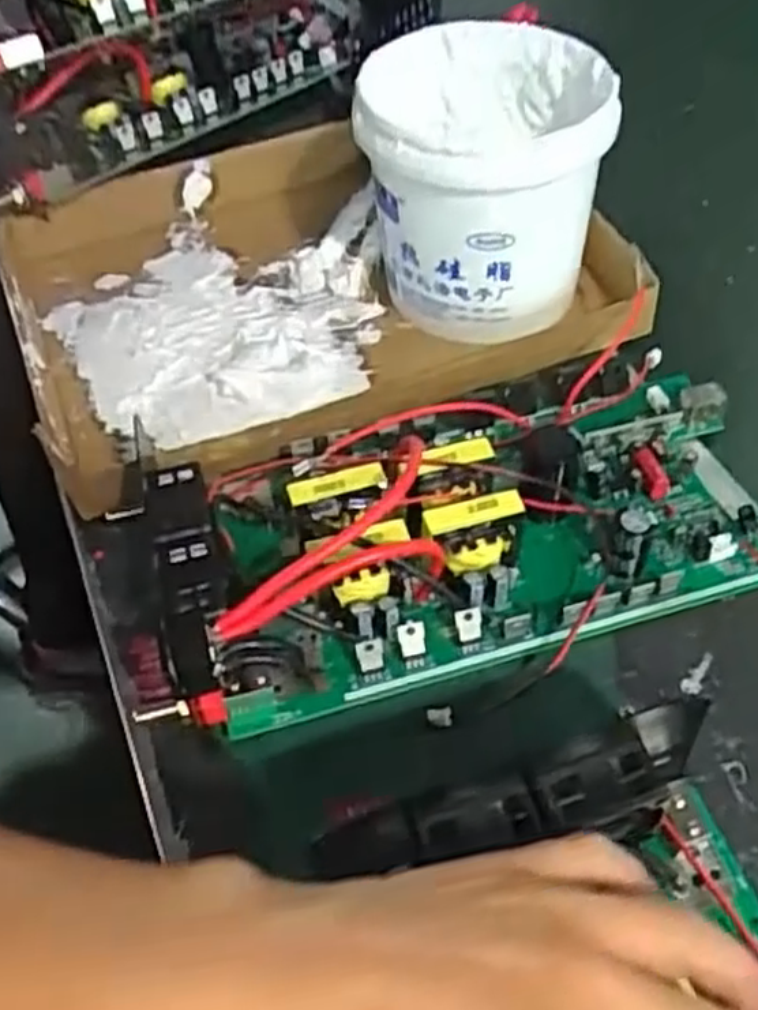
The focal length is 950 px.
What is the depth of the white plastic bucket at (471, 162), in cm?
49.6
